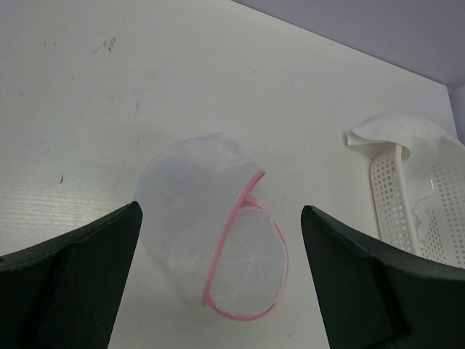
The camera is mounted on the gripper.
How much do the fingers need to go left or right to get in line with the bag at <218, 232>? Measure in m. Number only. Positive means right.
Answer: -0.015
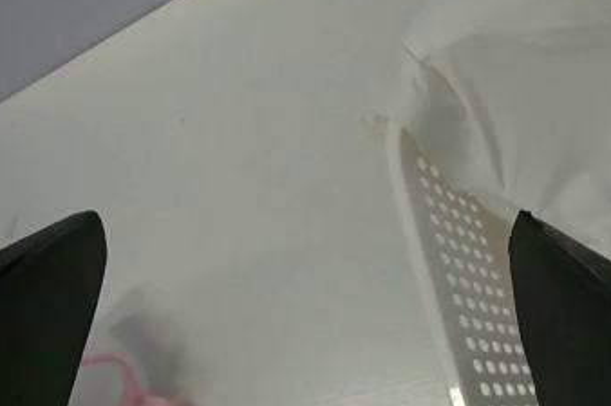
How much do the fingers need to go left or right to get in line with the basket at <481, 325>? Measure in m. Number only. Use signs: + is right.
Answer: 0.085
